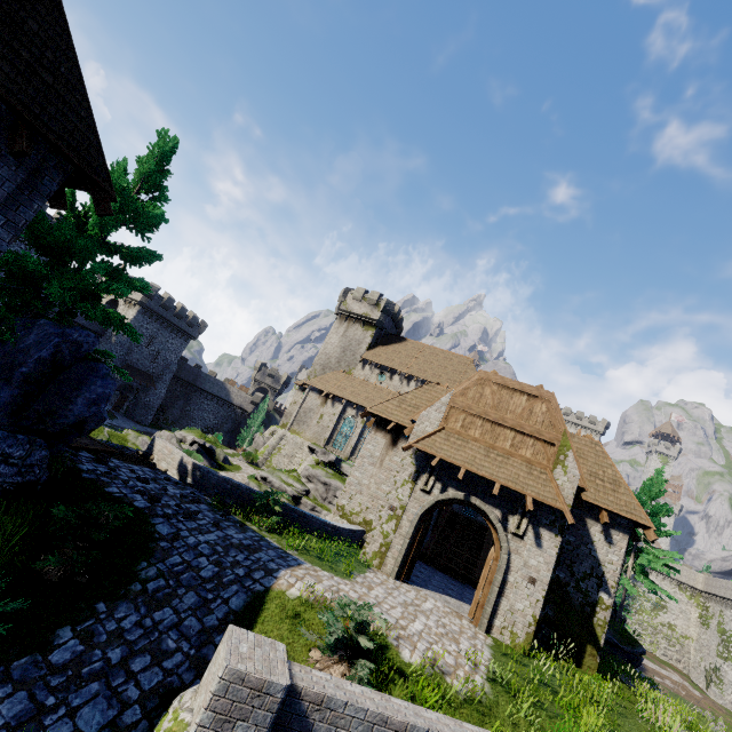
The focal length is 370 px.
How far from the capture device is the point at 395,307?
48188mm

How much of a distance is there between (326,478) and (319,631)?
1549 centimetres

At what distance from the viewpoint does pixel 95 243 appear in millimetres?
9562

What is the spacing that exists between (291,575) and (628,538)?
1386 centimetres

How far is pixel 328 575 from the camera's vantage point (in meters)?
10.6

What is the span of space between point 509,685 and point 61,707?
8.95 metres

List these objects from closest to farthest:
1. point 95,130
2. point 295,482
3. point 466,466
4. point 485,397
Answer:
point 95,130 → point 466,466 → point 485,397 → point 295,482

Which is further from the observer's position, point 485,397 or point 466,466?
point 485,397

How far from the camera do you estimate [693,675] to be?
5781cm

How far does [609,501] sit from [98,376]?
18.7m

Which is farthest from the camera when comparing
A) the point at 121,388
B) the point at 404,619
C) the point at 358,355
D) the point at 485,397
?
the point at 121,388

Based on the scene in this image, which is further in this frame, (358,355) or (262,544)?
(358,355)

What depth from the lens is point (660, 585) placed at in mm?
64312

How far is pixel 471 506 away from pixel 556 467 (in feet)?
11.5

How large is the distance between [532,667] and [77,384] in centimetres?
1450

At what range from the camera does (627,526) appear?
15.0m

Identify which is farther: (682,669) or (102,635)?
(682,669)

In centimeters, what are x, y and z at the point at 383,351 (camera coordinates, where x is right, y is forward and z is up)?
(221, 4553, 178)

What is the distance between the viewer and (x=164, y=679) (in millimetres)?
6145

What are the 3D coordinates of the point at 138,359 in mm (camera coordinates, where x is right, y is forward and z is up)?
(-31287, 50438, 867)

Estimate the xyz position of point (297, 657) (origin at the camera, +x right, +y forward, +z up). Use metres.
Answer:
(-1.39, 7.47, -5.94)

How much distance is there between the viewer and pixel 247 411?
62.0 meters

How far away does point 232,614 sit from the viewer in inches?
305
